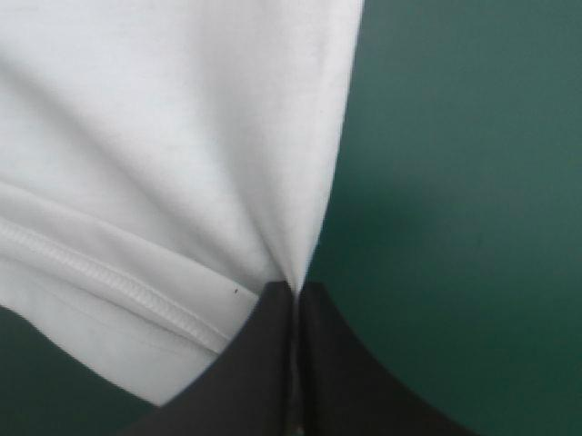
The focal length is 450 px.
Input: Give me the depth of the surface at (426,52). Round it.
Output: 0.16 meters.
Input: What margin of depth does the surface at (455,202) have over the surface at (212,414)? Round it.
Output: 0.10 meters.
Input: How much distance separates the camera from the surface at (563,232)? Round it.
Output: 0.17 meters.
